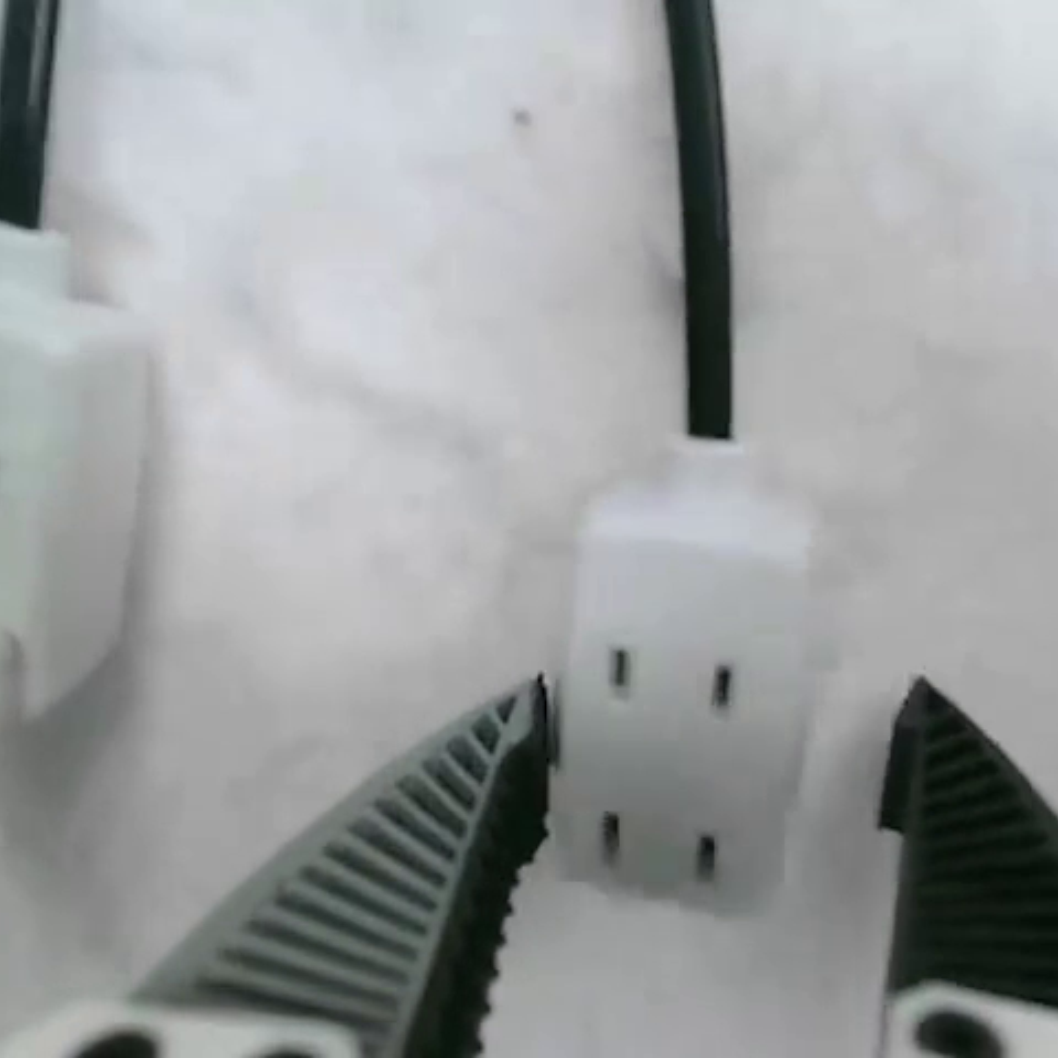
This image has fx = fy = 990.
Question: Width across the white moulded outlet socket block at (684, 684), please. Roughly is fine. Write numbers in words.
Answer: Three centimetres

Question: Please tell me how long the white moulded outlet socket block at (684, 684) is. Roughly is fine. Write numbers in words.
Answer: Five centimetres

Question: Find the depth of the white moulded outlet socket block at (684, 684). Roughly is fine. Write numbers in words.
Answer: Eleven centimetres

